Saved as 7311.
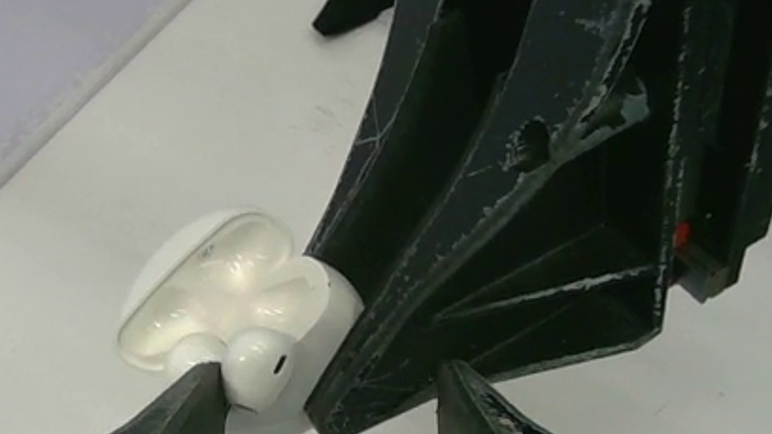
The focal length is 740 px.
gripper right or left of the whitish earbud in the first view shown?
right

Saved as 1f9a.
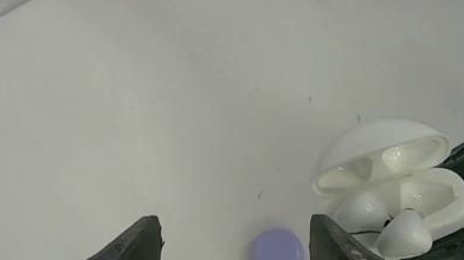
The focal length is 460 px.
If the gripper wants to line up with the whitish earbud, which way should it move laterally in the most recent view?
right

